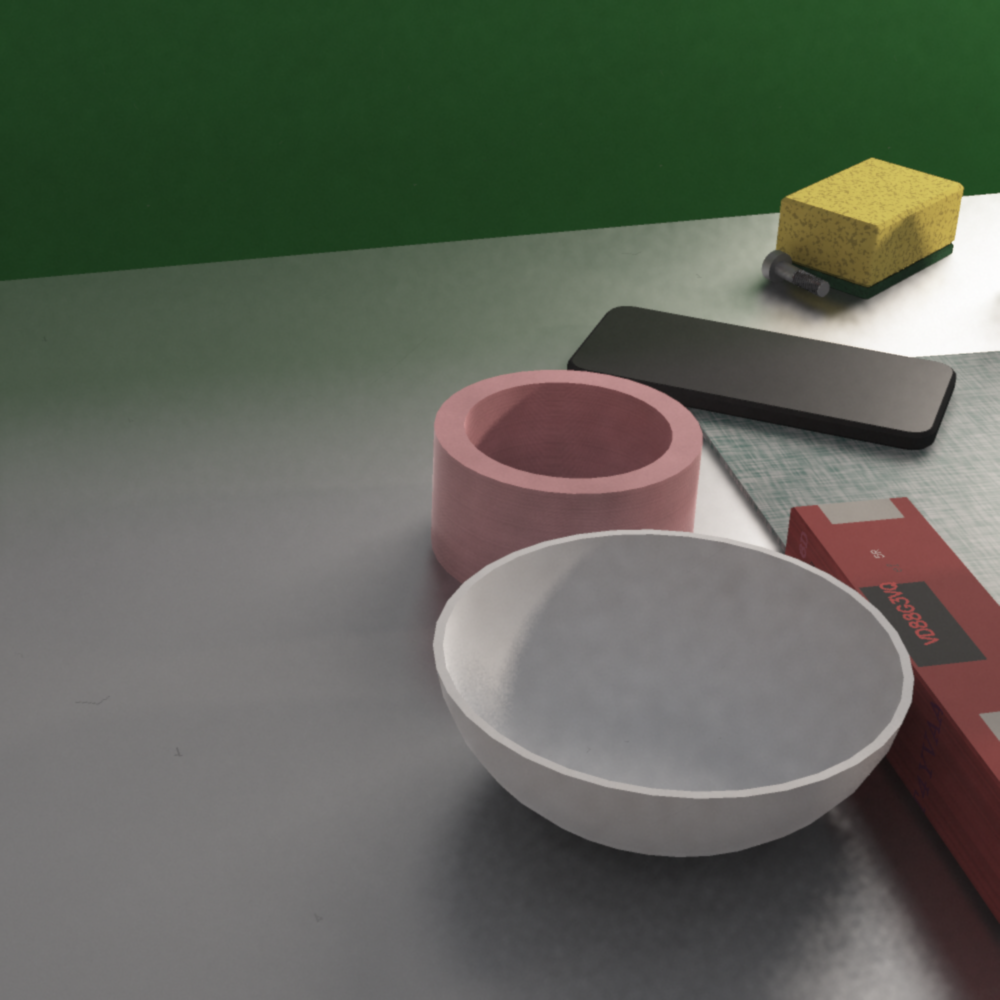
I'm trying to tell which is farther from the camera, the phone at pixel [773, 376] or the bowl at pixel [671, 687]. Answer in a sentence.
Depth comparison of the phone at pixel [773, 376] and the bowl at pixel [671, 687]: the farther is the phone.

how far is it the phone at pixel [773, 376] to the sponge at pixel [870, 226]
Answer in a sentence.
distance from the phone at pixel [773, 376] to the sponge at pixel [870, 226] is roughly 13.1 centimetres

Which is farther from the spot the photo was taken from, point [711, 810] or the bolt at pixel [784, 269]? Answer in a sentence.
Of the two, point [711, 810] and the bolt at pixel [784, 269], the farther is the bolt at pixel [784, 269].

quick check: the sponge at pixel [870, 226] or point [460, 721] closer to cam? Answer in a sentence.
Of the sponge at pixel [870, 226] and point [460, 721], the shallower in depth is point [460, 721].

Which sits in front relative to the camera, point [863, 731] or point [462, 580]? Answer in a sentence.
Comparing how far point [863, 731] and point [462, 580] are from the camera, the nearer is point [863, 731].

